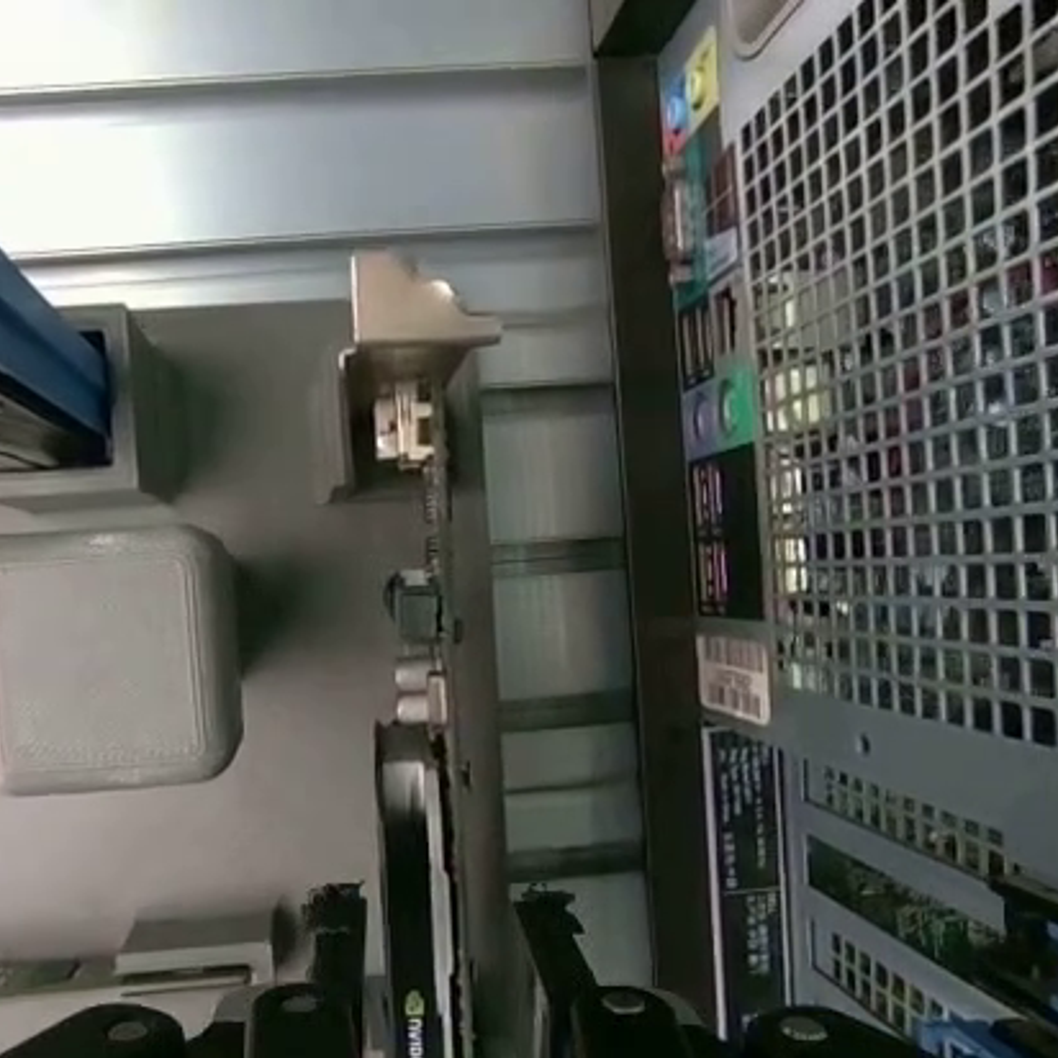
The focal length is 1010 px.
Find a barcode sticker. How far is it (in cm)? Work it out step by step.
Location: (733, 666)
Opposite edges: (733, 638), (733, 715)
Size in the image = 715 - 638 = 77 px
Actual size ≈ 1.8 cm
Distance from the camera = focal length * actual size / size in the image = 1010 * 1.8 / 77 = 23.6 cm
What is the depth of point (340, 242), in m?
0.252
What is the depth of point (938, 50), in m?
0.138
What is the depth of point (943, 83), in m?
0.137
